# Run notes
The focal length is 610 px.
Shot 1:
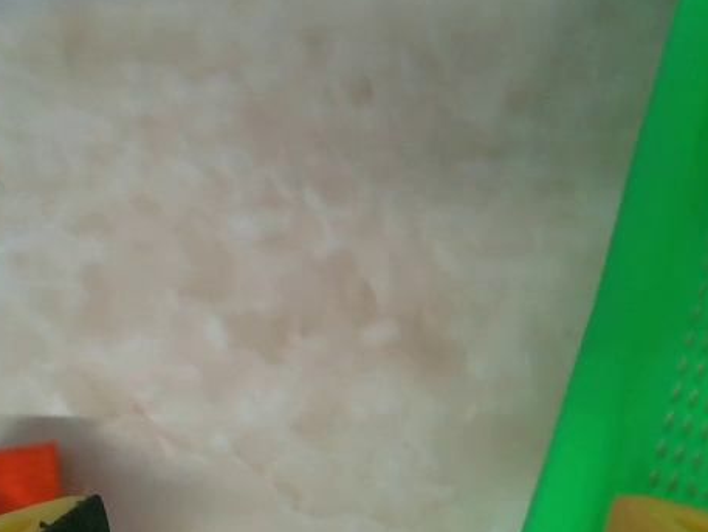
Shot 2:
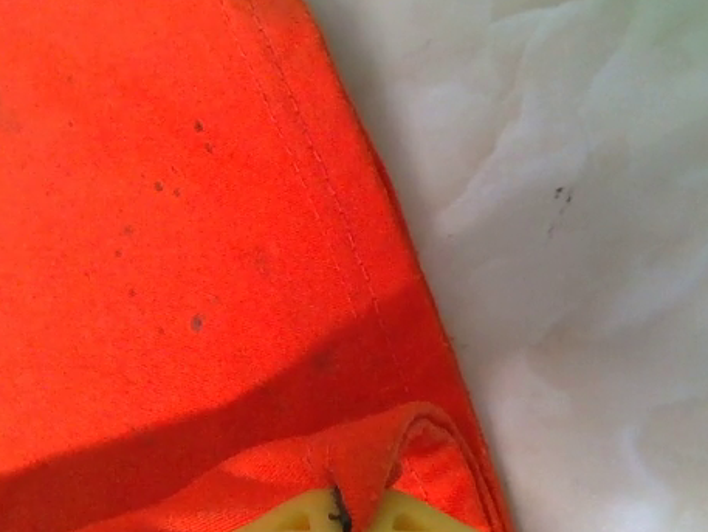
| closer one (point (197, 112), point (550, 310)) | Point (550, 310). |
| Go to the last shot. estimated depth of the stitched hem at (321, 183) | 137 millimeters. |
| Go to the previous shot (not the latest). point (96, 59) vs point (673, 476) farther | Point (96, 59). |
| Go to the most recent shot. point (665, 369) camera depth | 112 millimeters. |
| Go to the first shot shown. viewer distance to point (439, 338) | 276 millimeters. |
